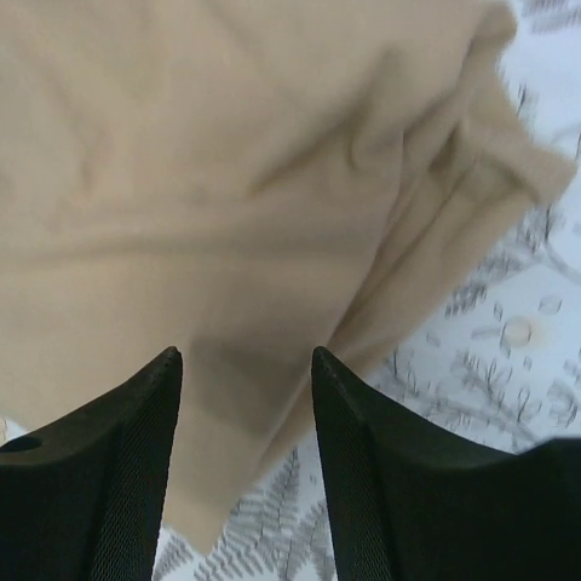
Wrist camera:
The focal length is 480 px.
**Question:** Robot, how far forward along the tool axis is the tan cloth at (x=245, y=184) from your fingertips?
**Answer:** Roughly 4 cm.

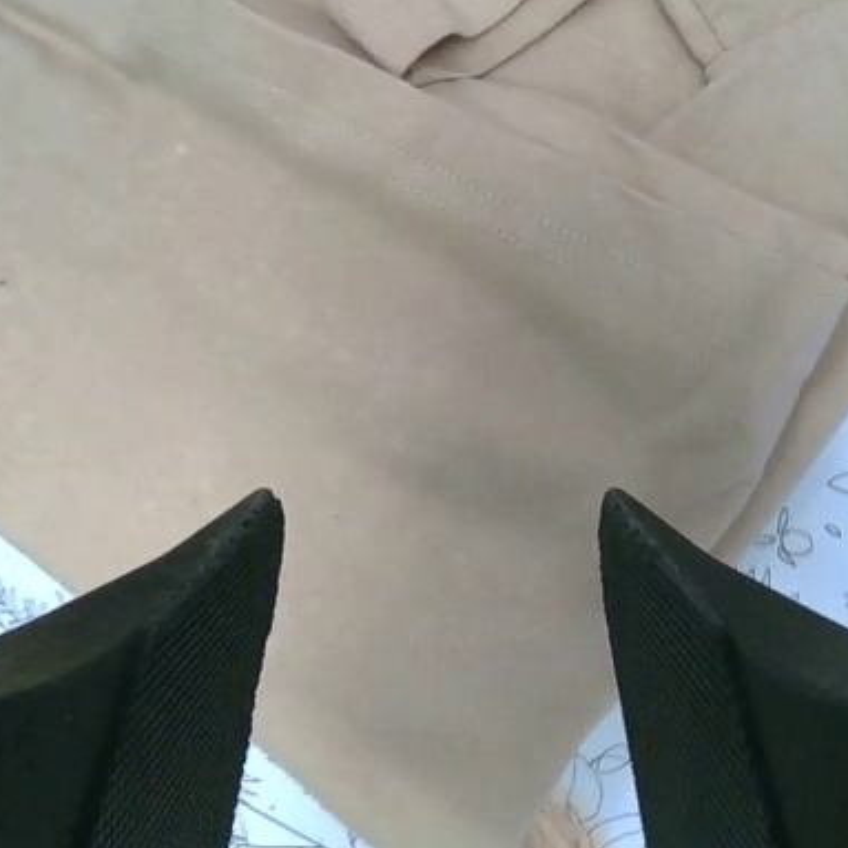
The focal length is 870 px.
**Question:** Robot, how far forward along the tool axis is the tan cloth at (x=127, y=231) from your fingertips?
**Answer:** Roughly 11 cm.

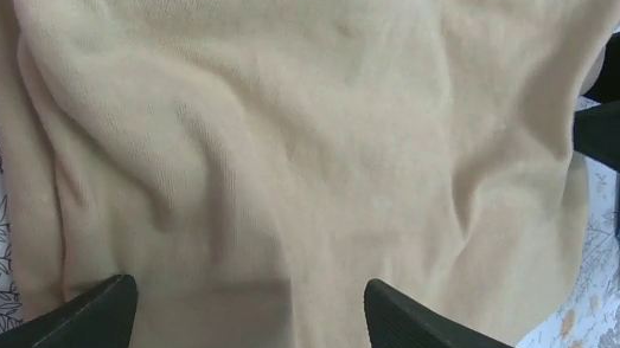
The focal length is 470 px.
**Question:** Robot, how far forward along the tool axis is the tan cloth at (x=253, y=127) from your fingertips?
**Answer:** Roughly 5 cm.

